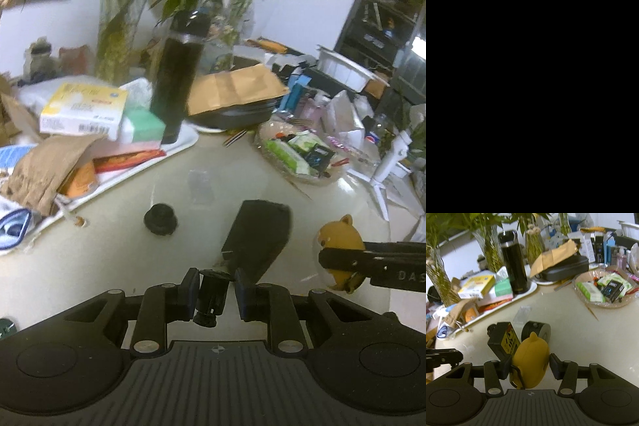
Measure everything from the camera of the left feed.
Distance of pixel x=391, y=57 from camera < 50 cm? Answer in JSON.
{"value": false}
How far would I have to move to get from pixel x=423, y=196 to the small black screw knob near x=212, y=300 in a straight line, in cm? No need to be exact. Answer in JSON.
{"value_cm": 177}
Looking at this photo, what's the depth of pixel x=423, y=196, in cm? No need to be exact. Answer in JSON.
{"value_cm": 118}
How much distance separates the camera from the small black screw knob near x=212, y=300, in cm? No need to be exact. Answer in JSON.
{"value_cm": 14}
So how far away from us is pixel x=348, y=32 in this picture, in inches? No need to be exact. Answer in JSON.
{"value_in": 35}
